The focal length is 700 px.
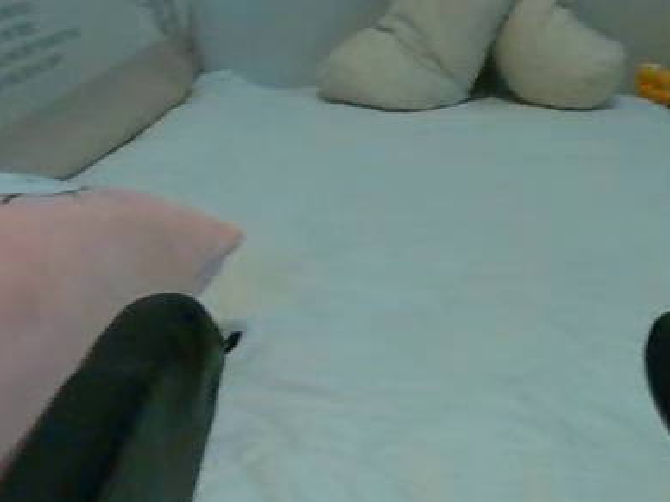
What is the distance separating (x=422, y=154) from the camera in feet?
2.815

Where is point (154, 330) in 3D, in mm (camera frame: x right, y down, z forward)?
(-22, 10, 89)

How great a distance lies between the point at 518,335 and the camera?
48.6 centimetres

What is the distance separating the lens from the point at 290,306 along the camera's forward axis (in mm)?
525

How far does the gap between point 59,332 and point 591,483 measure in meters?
0.262

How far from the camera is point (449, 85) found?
42.55 inches

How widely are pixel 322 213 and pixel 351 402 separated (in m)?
0.309

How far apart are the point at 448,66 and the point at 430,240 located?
0.524 metres

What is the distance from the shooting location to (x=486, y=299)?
21.04 inches

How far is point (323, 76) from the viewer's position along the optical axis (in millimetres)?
1113

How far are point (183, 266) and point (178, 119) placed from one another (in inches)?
26.80

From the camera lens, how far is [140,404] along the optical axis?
74mm

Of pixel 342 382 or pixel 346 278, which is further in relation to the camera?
pixel 346 278

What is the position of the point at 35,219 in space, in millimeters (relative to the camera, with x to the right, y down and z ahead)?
(-133, -13, 323)

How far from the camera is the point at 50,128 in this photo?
2.590 ft

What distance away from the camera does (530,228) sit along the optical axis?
25.93 inches

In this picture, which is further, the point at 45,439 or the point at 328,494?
the point at 328,494

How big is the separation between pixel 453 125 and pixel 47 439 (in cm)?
95.7

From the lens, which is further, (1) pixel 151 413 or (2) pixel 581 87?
(2) pixel 581 87

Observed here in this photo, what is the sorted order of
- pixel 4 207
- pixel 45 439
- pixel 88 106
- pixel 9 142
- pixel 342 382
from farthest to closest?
pixel 88 106
pixel 9 142
pixel 342 382
pixel 4 207
pixel 45 439

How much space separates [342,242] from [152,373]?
0.553 metres

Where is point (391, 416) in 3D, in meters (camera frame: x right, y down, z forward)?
(0.032, 0.096, 0.403)

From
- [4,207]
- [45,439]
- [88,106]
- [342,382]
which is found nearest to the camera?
[45,439]
